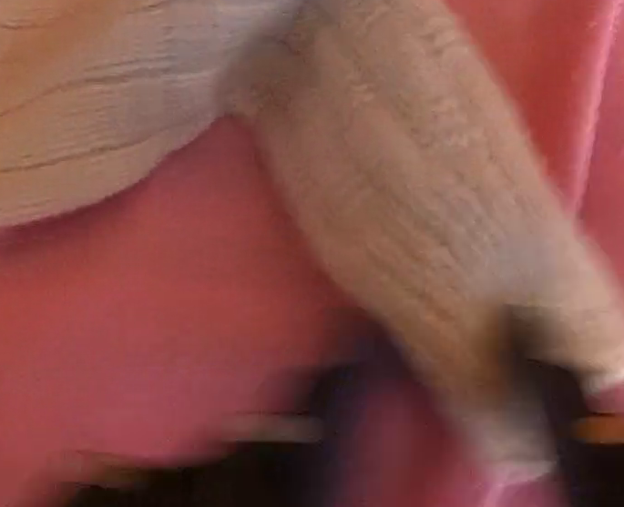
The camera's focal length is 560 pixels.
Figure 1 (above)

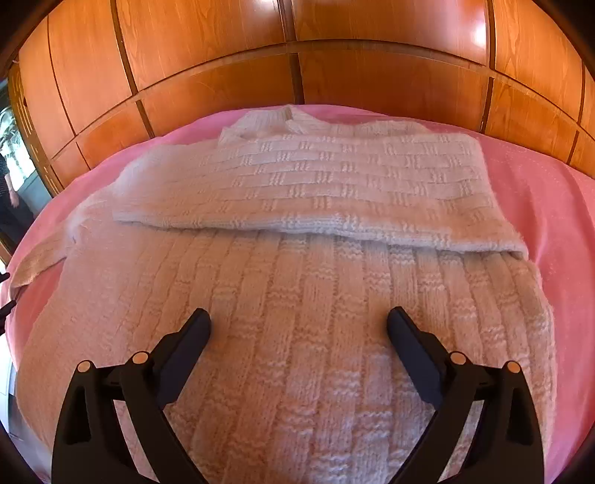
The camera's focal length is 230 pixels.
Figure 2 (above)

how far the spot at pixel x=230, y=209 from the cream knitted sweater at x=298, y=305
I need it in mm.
86
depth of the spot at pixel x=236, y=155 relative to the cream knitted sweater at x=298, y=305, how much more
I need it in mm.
81
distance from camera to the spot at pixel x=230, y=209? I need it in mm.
160
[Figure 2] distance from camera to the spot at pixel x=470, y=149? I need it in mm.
157
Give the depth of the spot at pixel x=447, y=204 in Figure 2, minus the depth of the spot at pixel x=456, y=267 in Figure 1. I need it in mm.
22
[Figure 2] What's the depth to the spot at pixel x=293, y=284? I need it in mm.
131
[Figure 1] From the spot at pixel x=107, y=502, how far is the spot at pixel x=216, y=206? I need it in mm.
91
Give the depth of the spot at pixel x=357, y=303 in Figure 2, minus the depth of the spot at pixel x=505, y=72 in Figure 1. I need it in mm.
-56
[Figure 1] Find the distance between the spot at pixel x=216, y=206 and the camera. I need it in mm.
150
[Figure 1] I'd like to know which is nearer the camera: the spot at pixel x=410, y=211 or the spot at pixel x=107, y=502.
spot at pixel x=107, y=502
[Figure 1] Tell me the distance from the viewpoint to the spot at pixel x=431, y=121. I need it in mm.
131
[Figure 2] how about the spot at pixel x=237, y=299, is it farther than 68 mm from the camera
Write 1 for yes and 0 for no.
1
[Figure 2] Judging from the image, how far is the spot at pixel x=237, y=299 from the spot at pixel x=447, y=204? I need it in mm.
161
